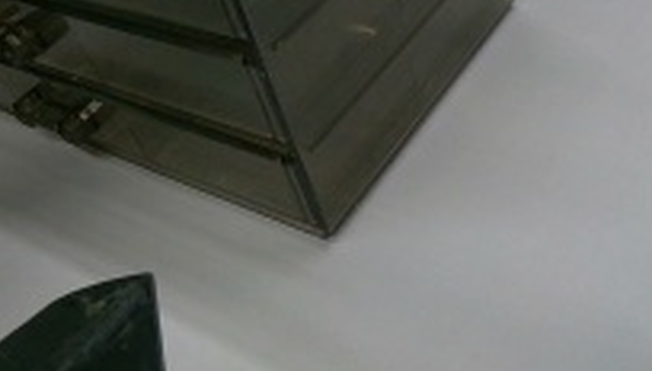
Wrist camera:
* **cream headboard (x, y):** No cream headboard visible.
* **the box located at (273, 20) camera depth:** 17 cm.
